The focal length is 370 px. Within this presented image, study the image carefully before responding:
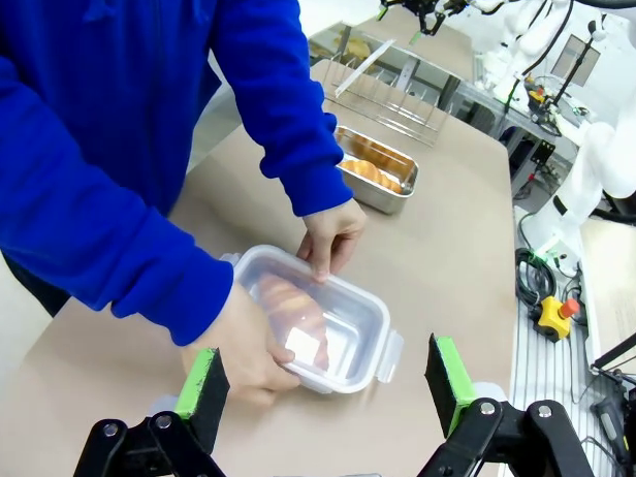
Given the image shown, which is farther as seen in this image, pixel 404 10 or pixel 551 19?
pixel 404 10

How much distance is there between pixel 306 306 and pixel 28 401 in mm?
356

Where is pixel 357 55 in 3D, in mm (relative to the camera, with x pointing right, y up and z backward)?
(366, 1693, -3175)

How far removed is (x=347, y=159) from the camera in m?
0.682

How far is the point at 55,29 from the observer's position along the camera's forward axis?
8.89 inches

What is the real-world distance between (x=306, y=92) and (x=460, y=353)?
41.4 centimetres

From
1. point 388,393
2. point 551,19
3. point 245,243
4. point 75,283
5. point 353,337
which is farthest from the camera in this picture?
point 551,19

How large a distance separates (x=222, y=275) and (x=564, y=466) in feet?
0.937

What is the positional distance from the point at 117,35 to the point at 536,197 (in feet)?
8.287

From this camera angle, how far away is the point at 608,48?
2.104m

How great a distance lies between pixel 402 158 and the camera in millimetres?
681

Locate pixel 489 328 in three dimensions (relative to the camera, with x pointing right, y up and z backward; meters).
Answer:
(0.276, -0.144, -0.547)

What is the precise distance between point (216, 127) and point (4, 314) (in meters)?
1.590

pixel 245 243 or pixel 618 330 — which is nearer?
pixel 245 243

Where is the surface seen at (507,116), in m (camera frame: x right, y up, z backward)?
(0.952, 0.617, -1.655)

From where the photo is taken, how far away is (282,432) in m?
0.376

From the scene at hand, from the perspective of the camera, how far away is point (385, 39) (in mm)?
1662

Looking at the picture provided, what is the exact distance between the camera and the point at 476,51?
7.988ft

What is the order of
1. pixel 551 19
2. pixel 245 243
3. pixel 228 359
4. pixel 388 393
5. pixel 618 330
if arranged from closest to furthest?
pixel 228 359 → pixel 388 393 → pixel 245 243 → pixel 618 330 → pixel 551 19

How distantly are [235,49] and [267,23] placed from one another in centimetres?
4.8

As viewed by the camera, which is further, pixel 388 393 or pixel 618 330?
pixel 618 330

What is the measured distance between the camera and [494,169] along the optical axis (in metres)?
0.875

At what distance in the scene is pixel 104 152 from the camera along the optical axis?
0.362 meters
